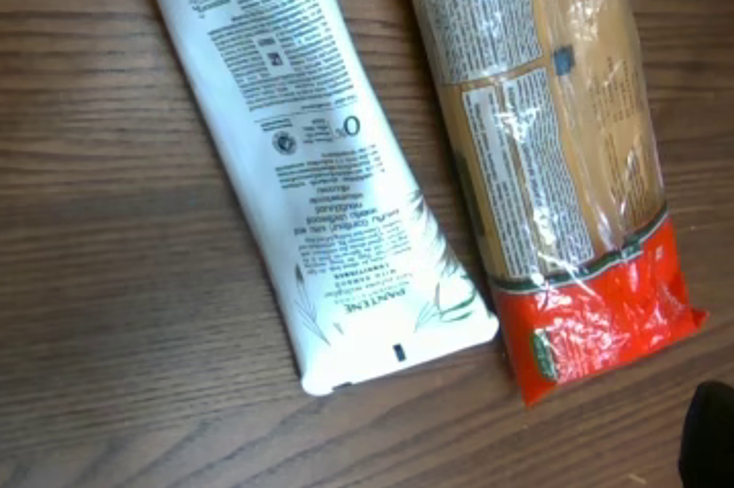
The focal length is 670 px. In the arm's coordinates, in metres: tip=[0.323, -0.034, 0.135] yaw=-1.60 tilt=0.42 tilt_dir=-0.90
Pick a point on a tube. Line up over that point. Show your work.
Tube: pixel (377, 297)
Spot straight below the gripper: (184, 203)
Offset right in the image ~ 0.059 m
Offset up in the image ~ -0.027 m
Image right, in the arm's axes = (cos(yaw), sin(yaw)) = (cos(-1.60), sin(-1.60)) = (-0.029, -1.000)
Image up, in the arm's axes = (-sin(yaw), cos(yaw)) = (1.000, -0.029)
Move = offset right * image right + offset up * image up = 0.059 * (-0.029, -1.000) + (-0.027) * (1.000, -0.029) = (-0.029, -0.058) m
New position = tip + move = (0.323, -0.034) + (-0.029, -0.058) = (0.294, -0.092) m
Length of the move = sqrt((-0.029)**2 + (-0.058)**2) = 0.065 m
Lined up to begin with (within 0.02 m)? 0.065 >= 0.02, so no
